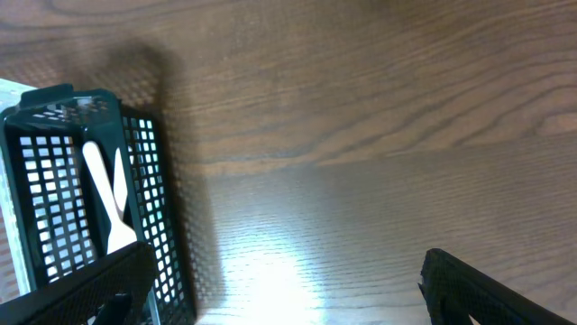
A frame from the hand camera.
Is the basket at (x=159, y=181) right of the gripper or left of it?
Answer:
To reach the basket at (x=159, y=181), the hand has to go left.
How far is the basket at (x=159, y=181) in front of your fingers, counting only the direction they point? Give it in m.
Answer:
Looking down the gripper's axis, the fingertips are behind the basket at (x=159, y=181) by 0.210 m.
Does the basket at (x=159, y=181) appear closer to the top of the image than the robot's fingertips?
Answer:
Yes.
